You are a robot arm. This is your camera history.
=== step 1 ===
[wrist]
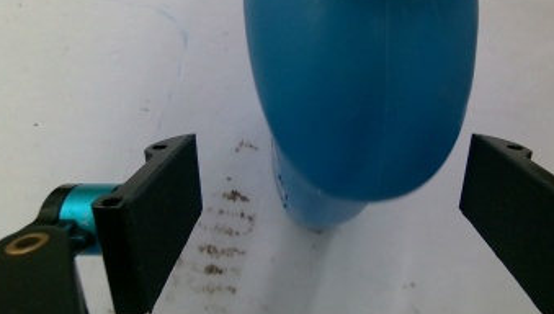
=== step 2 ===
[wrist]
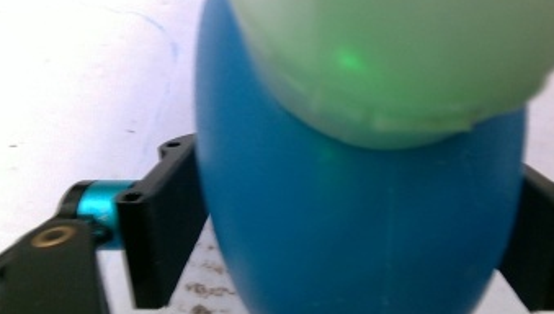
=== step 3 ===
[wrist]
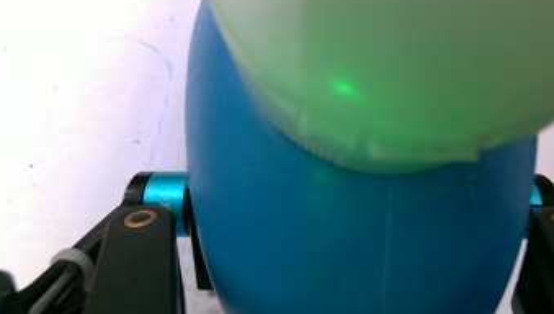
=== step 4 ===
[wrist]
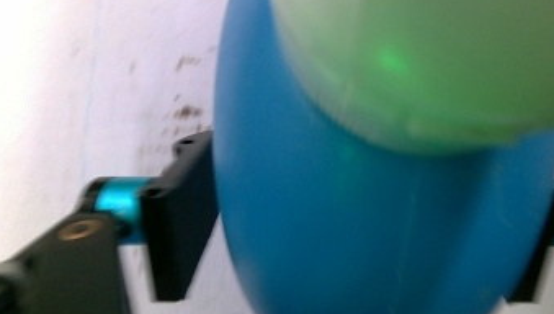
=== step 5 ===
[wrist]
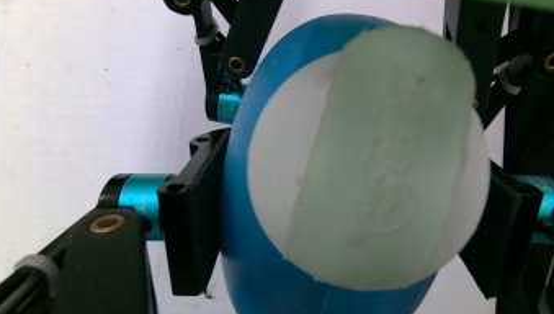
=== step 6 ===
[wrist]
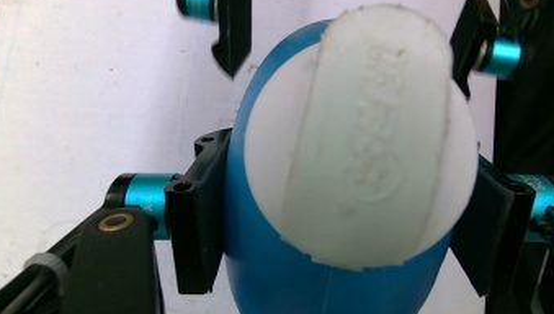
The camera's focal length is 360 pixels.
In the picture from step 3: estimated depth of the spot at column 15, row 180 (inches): 10
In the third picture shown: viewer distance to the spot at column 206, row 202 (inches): 3
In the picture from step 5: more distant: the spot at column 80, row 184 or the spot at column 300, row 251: spot at column 80, row 184
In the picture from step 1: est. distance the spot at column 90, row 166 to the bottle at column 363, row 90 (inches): 8
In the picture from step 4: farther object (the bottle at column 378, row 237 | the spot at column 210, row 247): spot at column 210, row 247
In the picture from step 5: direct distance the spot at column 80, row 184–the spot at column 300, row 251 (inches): 13
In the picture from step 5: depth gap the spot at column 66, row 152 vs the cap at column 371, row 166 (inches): 11
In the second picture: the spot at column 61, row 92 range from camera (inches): 9
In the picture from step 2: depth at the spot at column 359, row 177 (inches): 2
